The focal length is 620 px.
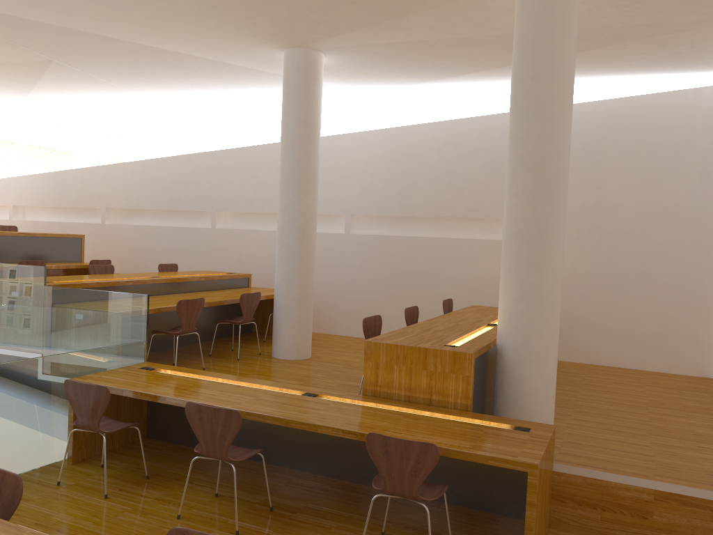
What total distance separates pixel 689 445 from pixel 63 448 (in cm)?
437

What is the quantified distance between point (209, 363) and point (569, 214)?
4.36 meters

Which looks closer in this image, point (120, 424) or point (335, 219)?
point (120, 424)

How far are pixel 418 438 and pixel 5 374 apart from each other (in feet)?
8.83

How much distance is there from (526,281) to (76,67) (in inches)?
262

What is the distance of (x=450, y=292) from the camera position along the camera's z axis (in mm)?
7749

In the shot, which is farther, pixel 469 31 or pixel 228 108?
pixel 228 108

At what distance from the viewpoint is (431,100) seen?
7926 millimetres

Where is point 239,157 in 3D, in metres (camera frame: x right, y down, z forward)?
(-1.70, -1.60, 8.98)

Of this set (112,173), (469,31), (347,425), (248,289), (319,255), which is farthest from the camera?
(112,173)

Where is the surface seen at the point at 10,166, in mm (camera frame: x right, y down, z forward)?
(-6223, -1811, 11115)

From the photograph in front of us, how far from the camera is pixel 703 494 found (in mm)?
3420

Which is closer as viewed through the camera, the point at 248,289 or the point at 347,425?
the point at 347,425

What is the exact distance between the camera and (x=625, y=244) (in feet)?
22.7

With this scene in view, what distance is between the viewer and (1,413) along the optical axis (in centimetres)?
398

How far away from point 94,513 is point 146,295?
1.85 m

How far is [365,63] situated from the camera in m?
6.81

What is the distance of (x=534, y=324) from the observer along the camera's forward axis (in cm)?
421

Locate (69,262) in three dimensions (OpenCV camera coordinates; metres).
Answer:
(-4.19, -0.08, 9.03)

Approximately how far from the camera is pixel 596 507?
365 cm

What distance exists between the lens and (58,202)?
1048 cm

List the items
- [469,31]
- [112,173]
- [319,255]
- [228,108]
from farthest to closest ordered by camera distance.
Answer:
1. [112,173]
2. [228,108]
3. [319,255]
4. [469,31]

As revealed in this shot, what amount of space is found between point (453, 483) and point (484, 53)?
4.21 meters
